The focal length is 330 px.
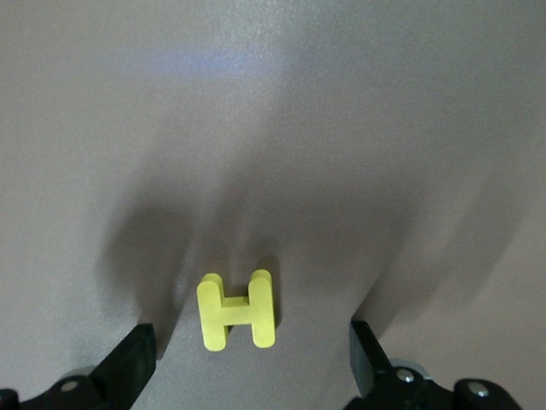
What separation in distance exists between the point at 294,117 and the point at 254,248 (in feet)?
0.179

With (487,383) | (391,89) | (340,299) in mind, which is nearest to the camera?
(487,383)

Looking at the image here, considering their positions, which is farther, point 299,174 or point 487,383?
point 299,174

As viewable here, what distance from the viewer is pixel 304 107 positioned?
122 millimetres

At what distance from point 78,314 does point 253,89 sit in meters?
0.122

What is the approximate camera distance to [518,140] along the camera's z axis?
12.7 centimetres

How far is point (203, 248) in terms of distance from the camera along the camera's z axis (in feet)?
0.445

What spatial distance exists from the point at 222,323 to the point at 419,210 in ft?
0.301

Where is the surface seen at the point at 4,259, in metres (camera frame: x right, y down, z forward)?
(-0.113, 0.022, 0.136)

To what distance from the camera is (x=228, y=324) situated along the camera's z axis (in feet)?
0.438

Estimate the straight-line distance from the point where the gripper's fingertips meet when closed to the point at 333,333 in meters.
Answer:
0.041

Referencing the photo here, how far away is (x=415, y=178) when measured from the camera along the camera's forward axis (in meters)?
0.130

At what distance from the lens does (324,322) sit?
0.476 ft

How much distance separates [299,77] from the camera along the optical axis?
0.120 m

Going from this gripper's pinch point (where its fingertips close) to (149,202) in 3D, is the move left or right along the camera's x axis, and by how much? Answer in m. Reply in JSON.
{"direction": "left", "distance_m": 0.039}

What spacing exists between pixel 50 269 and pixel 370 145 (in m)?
0.141

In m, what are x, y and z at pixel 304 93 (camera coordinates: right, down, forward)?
(0.011, -0.041, 0.121)

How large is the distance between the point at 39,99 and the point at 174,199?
61 millimetres

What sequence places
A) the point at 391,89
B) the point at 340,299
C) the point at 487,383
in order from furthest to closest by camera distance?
the point at 340,299, the point at 391,89, the point at 487,383

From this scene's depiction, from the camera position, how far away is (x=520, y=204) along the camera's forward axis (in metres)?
0.133

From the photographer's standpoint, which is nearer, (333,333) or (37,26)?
(37,26)

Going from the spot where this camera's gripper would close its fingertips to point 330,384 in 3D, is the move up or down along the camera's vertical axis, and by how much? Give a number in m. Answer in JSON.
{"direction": "down", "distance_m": 0.024}

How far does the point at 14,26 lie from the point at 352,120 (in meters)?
0.125

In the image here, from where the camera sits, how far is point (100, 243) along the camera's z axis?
5.32 inches

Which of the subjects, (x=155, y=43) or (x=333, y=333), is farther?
(x=333, y=333)

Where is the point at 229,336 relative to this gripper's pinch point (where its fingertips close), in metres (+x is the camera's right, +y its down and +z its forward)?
(-0.009, -0.002, -0.018)

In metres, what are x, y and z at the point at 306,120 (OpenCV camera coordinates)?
(0.012, -0.032, 0.124)
